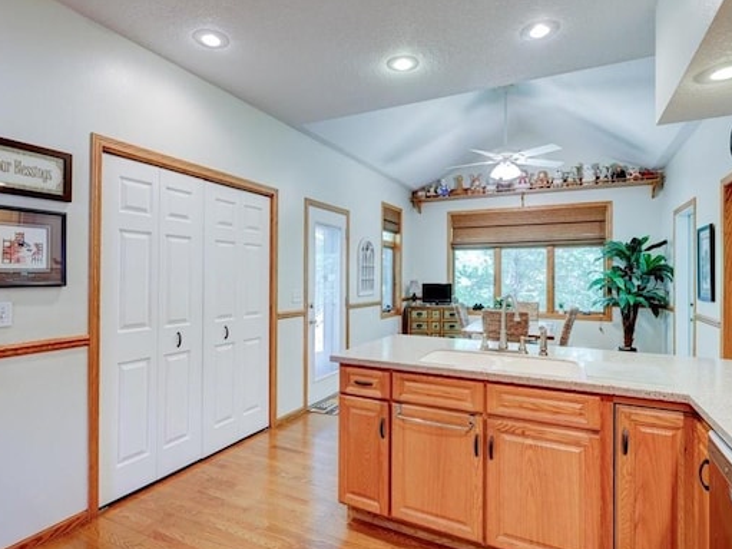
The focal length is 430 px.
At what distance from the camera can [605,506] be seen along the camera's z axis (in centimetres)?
181

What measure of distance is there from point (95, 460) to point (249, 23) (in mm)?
2524

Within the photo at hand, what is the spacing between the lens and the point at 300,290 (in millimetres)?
4153

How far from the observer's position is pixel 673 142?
4968 millimetres

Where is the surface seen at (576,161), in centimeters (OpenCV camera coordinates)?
(308, -166, 656)

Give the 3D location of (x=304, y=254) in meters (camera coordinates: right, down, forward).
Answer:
(-0.61, -0.19, 4.20)

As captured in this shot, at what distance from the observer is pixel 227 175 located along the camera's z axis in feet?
10.6

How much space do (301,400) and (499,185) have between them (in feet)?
15.3

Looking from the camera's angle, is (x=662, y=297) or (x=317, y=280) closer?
(x=317, y=280)

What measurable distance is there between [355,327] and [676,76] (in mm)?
3930

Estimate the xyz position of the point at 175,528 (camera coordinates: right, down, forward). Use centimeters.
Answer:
(-101, 134, 223)

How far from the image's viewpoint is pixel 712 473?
1465 millimetres

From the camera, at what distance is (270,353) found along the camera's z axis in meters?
3.72

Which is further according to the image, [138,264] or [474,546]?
[138,264]

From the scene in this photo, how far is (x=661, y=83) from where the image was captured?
228cm

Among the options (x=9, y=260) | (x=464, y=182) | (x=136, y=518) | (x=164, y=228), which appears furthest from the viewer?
(x=464, y=182)

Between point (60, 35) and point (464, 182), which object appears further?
point (464, 182)

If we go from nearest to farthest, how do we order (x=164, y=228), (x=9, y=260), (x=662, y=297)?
(x=9, y=260) → (x=164, y=228) → (x=662, y=297)

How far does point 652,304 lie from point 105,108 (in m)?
6.36

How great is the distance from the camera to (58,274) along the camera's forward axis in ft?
7.00

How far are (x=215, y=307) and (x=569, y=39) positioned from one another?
284cm

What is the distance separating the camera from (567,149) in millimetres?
6538

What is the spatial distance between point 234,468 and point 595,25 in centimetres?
348
